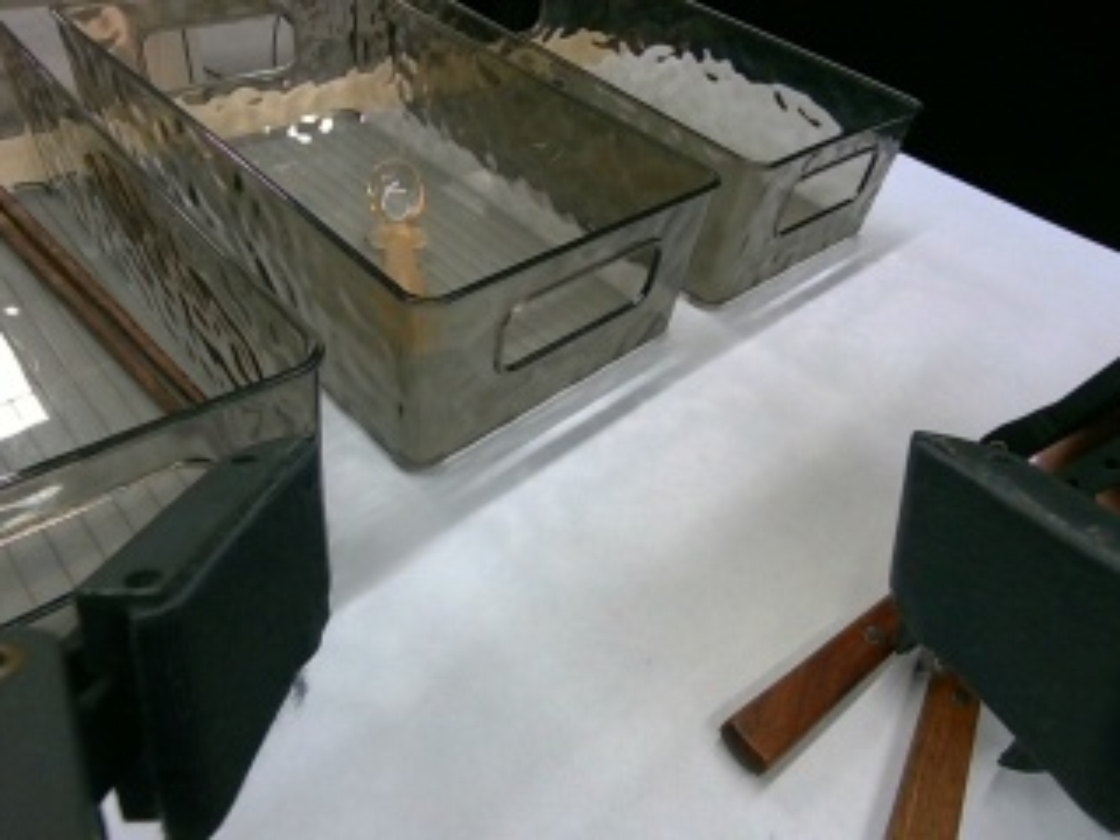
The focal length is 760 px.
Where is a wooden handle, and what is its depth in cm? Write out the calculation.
Location: (936, 771)
Edge pixels: (910, 753), (968, 765)
Apparent size = √((968 − 910)² + (765 − 753)²) = 59 px
Actual size ≈ 1.6 cm
Depth = focal length × actual size ÷ apparent size = 760 × 1.6 ÷ 59 = 20.6 cm
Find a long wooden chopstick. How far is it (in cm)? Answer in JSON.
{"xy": [169, 386], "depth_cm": 27.5}
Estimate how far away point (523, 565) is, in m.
0.25
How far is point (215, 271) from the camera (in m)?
0.23
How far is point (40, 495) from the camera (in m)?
0.16
